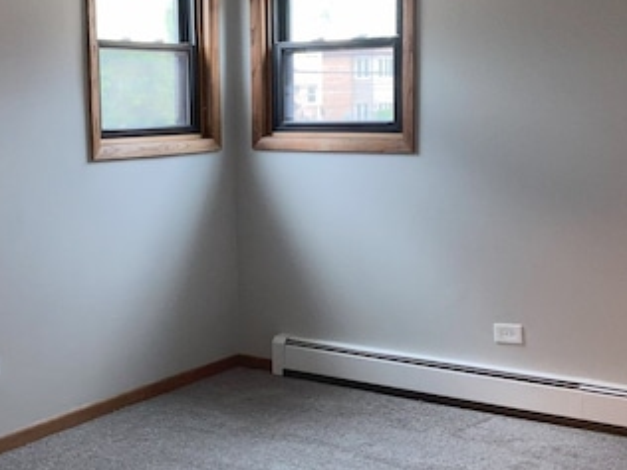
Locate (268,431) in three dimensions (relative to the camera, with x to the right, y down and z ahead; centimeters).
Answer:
(-20, 85, 439)

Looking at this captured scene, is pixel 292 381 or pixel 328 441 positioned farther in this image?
pixel 292 381

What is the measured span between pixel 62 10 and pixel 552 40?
2117 mm

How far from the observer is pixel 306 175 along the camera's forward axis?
16.8 ft

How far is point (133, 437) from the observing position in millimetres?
4327

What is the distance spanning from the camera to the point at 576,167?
435cm

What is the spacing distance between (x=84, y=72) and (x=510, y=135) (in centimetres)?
191

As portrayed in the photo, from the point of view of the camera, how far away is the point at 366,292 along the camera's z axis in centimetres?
500

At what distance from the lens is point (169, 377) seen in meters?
5.02

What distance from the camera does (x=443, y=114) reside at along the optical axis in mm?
4687

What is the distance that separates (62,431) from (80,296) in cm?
59

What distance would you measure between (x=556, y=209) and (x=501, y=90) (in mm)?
582

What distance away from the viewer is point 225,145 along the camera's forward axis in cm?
527

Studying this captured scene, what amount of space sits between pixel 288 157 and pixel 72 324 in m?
1.42

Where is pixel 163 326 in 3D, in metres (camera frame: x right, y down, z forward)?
(-0.74, 0.45, 4.98)

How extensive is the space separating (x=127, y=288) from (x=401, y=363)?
135 centimetres

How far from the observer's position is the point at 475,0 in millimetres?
4545

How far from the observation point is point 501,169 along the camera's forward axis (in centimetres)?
455

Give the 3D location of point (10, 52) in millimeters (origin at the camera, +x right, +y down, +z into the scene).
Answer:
(-1242, -749, 4073)

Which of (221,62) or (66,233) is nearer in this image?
(66,233)
